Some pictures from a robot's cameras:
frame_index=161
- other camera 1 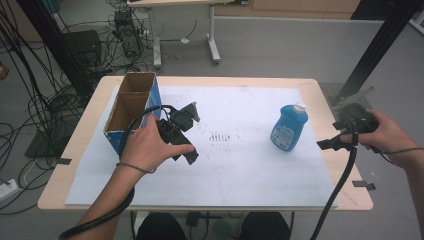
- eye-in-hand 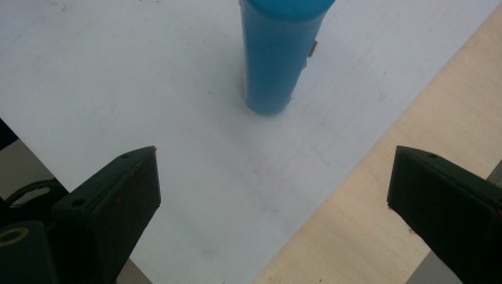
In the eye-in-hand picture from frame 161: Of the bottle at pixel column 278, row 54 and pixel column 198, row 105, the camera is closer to the bottle at pixel column 278, row 54.
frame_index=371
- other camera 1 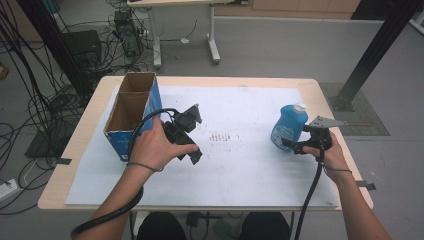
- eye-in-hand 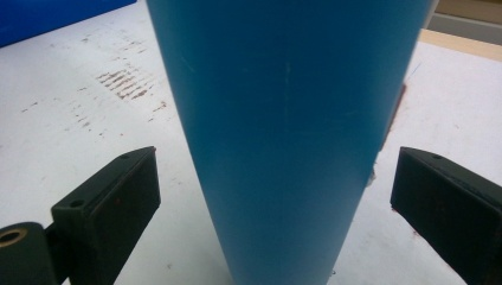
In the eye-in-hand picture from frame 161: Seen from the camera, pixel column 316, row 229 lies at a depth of 29 centimeters.
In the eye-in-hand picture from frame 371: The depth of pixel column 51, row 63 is 34 centimeters.
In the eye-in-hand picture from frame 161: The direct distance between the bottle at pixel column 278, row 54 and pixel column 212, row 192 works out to 18 centimeters.
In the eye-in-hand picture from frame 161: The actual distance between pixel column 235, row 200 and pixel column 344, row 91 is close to 18 centimeters.
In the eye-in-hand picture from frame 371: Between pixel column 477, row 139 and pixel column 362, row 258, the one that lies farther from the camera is pixel column 477, row 139.
